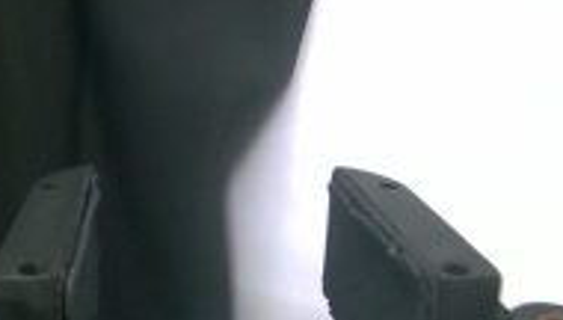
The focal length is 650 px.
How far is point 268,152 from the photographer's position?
15.7 centimetres

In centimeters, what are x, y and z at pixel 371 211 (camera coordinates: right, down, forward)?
(1.1, 0.7, 8.9)

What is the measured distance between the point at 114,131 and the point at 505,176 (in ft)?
0.31

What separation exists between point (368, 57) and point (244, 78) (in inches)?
1.43

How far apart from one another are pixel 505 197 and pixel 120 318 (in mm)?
95

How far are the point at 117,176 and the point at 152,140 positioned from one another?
0.038 feet

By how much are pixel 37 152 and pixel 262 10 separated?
0.07 m

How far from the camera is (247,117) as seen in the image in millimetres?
156

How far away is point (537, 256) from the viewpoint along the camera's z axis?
156mm

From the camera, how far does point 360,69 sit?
177 mm

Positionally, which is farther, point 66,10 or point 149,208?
point 66,10

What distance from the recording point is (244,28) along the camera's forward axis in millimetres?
171

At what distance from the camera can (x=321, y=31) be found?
17.8 cm

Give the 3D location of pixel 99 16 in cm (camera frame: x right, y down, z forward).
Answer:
(-4.9, -3.9, 16.9)

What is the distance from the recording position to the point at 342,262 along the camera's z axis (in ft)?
0.32

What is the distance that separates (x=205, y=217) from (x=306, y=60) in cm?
5.7

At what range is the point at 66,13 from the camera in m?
0.17

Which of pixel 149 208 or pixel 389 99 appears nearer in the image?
pixel 149 208

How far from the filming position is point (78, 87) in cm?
16.0

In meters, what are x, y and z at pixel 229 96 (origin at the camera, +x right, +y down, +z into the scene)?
(-0.013, -0.016, 0.158)
